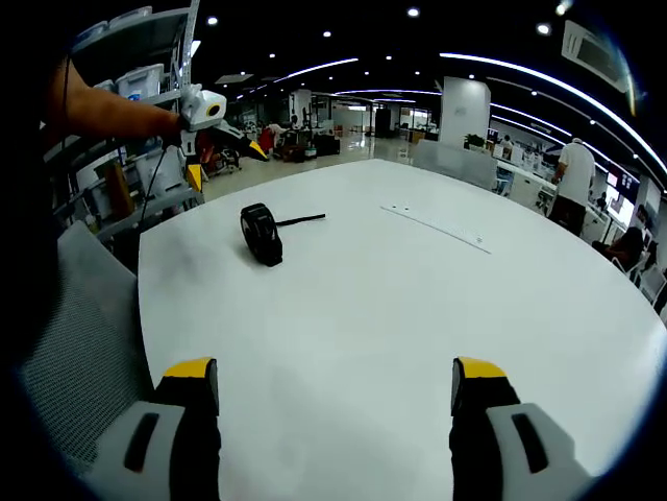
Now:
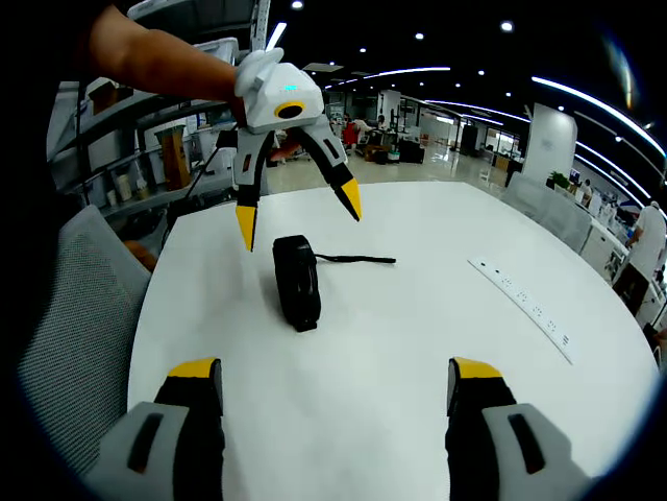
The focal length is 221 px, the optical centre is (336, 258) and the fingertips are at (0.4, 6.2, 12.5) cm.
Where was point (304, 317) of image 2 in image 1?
[273, 256]
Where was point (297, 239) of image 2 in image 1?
[258, 206]
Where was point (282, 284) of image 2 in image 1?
[251, 239]
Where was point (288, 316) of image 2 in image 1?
[260, 260]
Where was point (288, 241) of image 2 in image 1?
[251, 209]
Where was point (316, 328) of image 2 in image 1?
[282, 262]
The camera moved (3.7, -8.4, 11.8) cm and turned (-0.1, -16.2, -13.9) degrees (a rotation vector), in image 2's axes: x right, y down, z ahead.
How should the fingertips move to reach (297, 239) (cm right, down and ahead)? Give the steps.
Same point in image 1: (258, 206)
Lens distortion: too large to triangulate
Estimated depth ≈ 25.4 cm
Right of the camera = (x − centre x) × depth / focal length = (297 − 336) × 25.4 / 221 = -4.5 cm
Down from the camera = (y − centre y) × depth / focal length = (239 − 258) × 25.4 / 221 = -2.2 cm
From the fingertips = (right, down, depth) − fingertips = (-4.5, -2.2, 25.4) − (0.4, 6.2, 12.5) = (-4.9, -8.4, 12.9) cm
Would closing now pinch that exact spot? no
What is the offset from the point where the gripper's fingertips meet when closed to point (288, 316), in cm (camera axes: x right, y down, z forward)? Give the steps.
Same point in image 1: (260, 260)
Lens distortion: small
Corrected for the turn = (260, 260) rotated by (0.1, 16.2, 13.9) degrees = (326, 249)
Shift in y = 249 − 316 = -67 px
Pixels from centre = 249 − 258 = -9 px
Depth = (focal length × move down − pixels from centre × move ahead) / shift = (221 × (-8.4) − (-9) × 11.8) / (-67) = (-1856.4 − (-106.2)) / (-67) = -1750.2 / (-67) = 26.1 cm
Right of the camera ≈ -6.0 cm
Down from the camera ≈ 7.2 cm
From the fingertips = (right, down, depth) − fingertips = (-6.0, 7.2, 26.1) − (0.4, 6.2, 12.5) = (-6.4, 1.0, 13.6) cm
Would closing now pinch that exact spot? no
